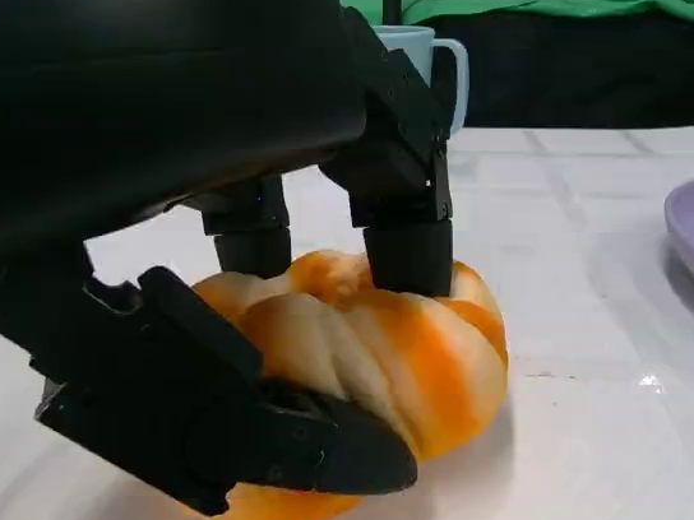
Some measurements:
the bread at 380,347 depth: 116 millimetres
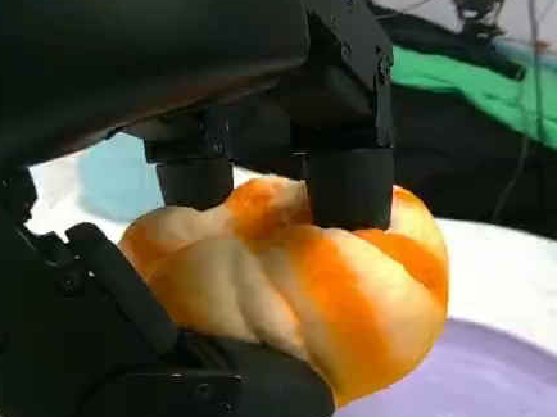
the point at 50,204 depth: 364 millimetres
